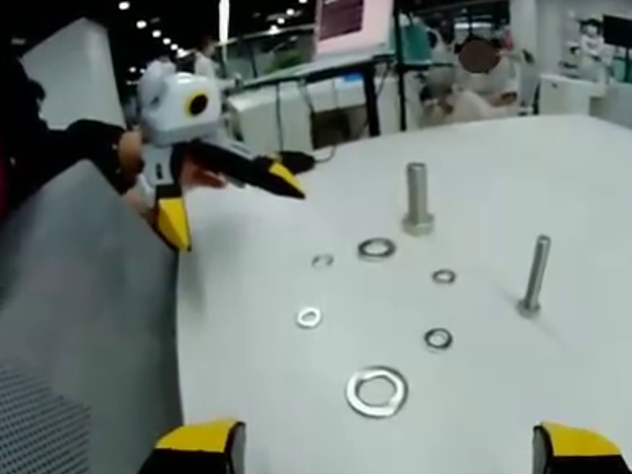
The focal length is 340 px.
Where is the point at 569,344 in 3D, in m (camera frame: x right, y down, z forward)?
(0.161, 0.066, 0.168)

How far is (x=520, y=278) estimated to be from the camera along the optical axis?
0.24 m

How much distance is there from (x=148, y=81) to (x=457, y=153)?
0.47 meters

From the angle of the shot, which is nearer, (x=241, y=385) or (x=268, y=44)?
(x=241, y=385)

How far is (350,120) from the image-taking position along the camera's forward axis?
2.19 meters

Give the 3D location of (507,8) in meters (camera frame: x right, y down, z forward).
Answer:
(2.365, -3.227, 3.379)

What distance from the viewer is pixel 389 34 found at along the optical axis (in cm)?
67.4

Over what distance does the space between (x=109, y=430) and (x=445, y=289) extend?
0.25 metres

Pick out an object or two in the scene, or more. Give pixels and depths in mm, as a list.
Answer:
- large washer (377, 390): 180 mm

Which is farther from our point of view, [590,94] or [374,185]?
[590,94]

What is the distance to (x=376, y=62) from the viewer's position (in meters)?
0.70

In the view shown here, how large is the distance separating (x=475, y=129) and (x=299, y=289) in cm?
59.7

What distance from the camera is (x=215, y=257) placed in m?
0.36

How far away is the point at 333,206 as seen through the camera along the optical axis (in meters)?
0.41

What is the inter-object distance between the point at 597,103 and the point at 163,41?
5.64 meters

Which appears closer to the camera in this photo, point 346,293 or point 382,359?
point 382,359

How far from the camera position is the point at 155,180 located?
10.93 inches

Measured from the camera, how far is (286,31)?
434.3 centimetres
